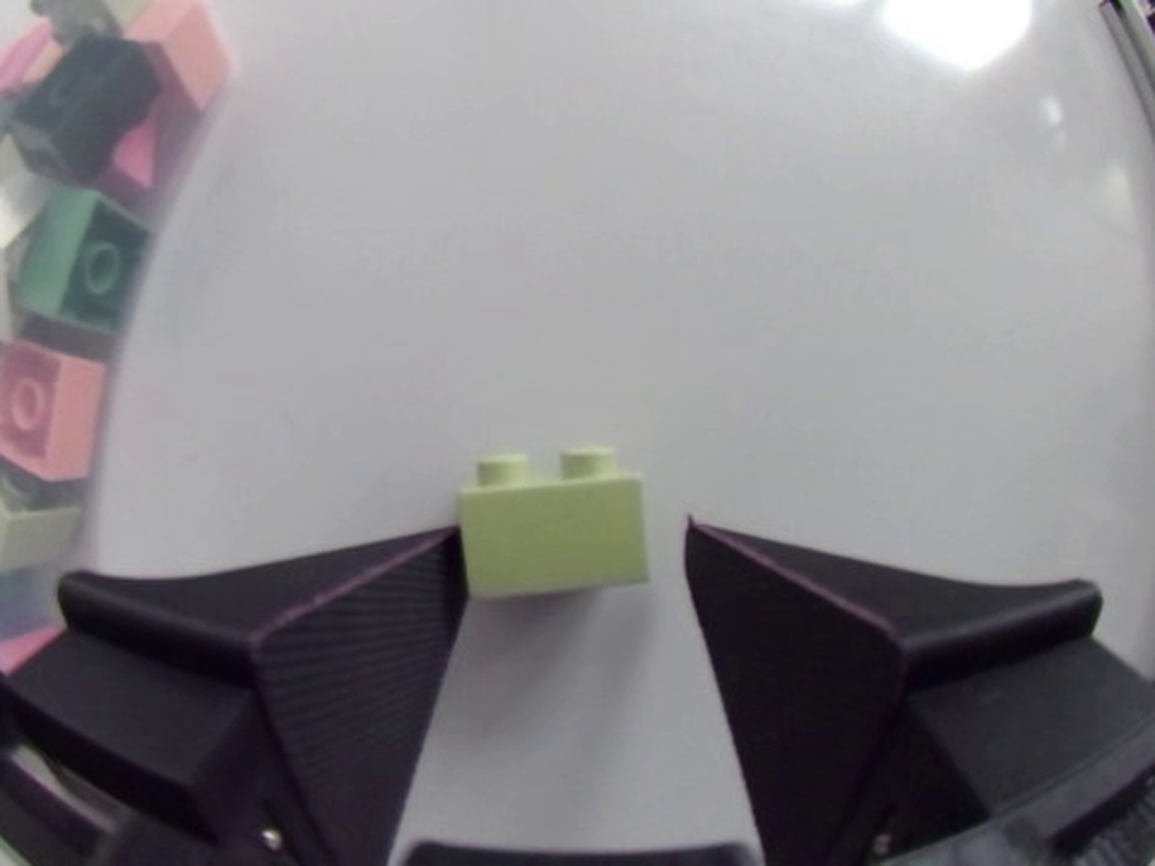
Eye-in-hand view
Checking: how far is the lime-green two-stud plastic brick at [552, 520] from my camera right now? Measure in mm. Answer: The lime-green two-stud plastic brick at [552, 520] sits about 89 mm away.
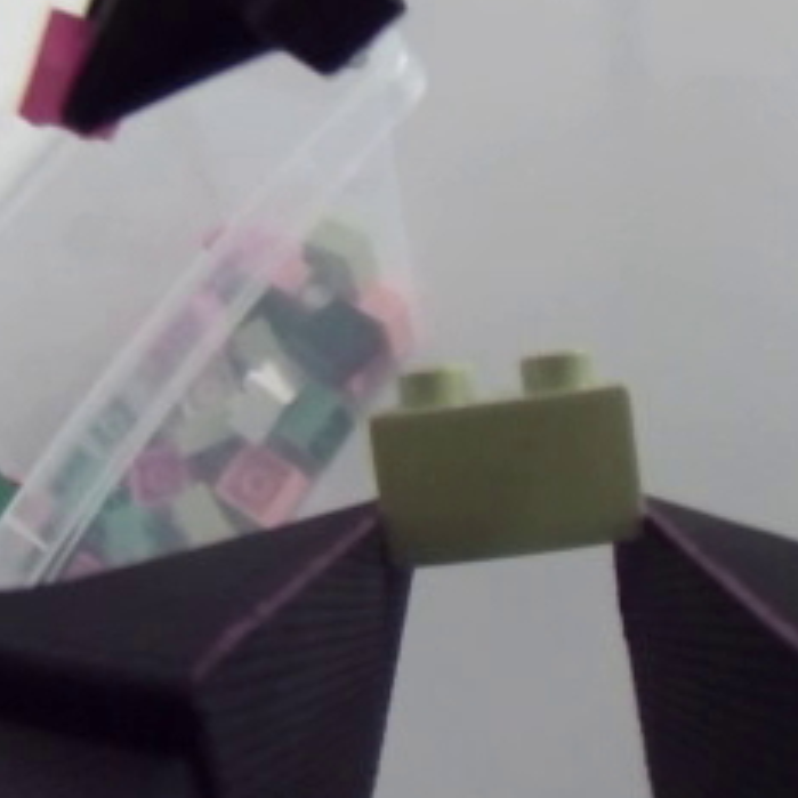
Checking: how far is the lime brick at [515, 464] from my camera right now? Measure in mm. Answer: The lime brick at [515, 464] sits about 96 mm away.
